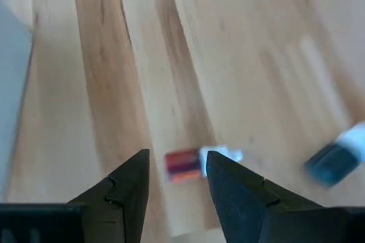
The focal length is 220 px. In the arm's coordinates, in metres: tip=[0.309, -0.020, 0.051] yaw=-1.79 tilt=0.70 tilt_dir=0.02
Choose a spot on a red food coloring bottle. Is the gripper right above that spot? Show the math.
Red food coloring bottle: pixel (183, 164)
Where the gripper would land: (189, 171)
Offset right in the image ≈ -0.004 m
Offset up in the image ≈ 0.005 m
Image right, in the arm's axes = (cos(yaw), sin(yaw)) = (cos(-1.79), sin(-1.79)) = (-0.217, -0.976)
Image up, in the arm's axes = (-sin(yaw), cos(yaw)) = (0.976, -0.217)
Move = offset right · image right + offset up · image up = -0.004 · (-0.217, -0.976) + 0.005 · (0.976, -0.217) = (0.006, 0.003) m
Target = tip + move = (0.309, -0.020) + (0.006, 0.003) = (0.315, -0.017) m
Length of the move = √(0.006² + 0.003²) = 0.007 m
Lined up (within 0.02 m)? 0.007 < 0.02, so yes
